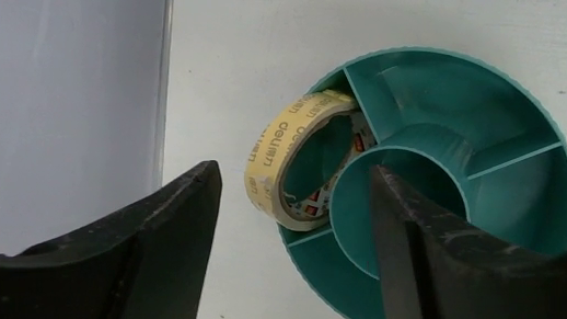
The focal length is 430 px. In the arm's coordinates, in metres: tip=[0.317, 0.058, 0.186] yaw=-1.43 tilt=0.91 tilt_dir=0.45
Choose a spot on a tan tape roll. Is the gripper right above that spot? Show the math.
Tan tape roll: at (294, 151)
Where the gripper would land: (374, 145)
Error right in the image ≈ -0.020 m
Error up in the image ≈ 0.003 m
Image right, in the arm's axes = (cos(yaw), sin(yaw)) = (cos(-1.43), sin(-1.43)) = (0.140, -0.990)
Image up, in the arm's axes = (-sin(yaw), cos(yaw)) = (0.990, 0.140)
Move = error right * image right + error up * image up = -0.020 * (0.140, -0.990) + 0.003 * (0.990, 0.140) = (0.000, 0.020) m
Target = tip + move = (0.317, 0.058) + (0.000, 0.020) = (0.317, 0.078) m
Length of the move = sqrt(0.000^2 + 0.020^2) = 0.02000 m
Lined up (within 0.02 m)? 0.02000 >= 0.02, so no
